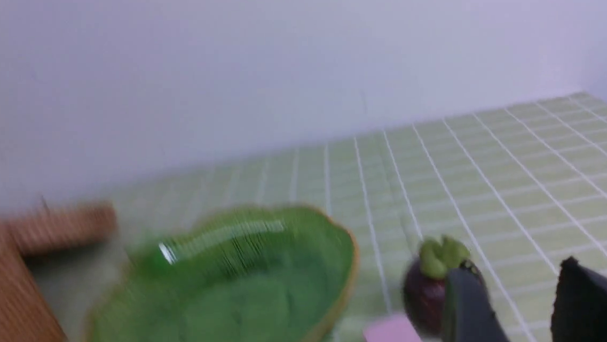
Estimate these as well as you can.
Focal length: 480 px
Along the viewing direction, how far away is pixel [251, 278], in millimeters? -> 491
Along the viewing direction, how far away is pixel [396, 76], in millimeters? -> 739
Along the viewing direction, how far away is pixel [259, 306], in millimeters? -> 450
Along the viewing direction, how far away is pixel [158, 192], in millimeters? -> 768
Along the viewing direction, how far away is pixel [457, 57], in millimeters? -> 721
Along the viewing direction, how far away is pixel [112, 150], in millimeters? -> 825
